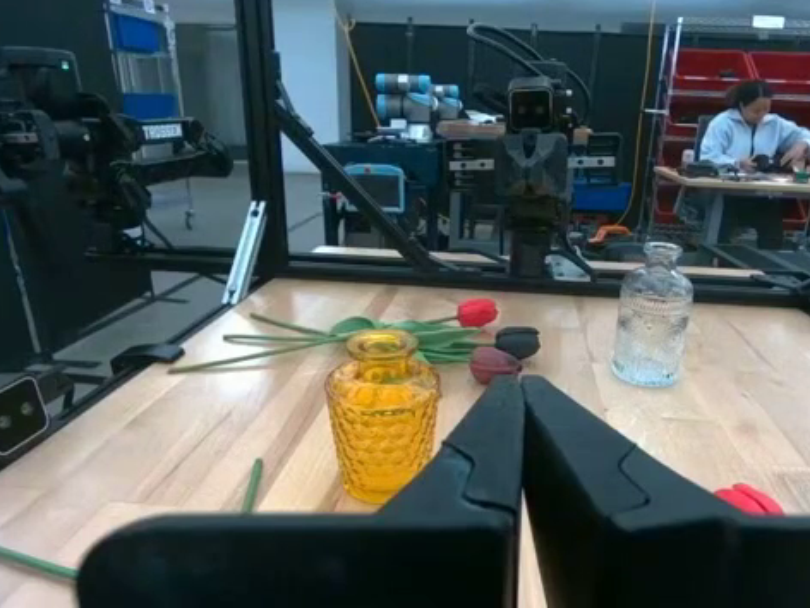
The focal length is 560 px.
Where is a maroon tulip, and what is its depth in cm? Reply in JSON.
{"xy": [491, 361], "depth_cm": 49.9}
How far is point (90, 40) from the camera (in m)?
2.52
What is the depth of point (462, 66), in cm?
458.7
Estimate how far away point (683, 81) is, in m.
3.96
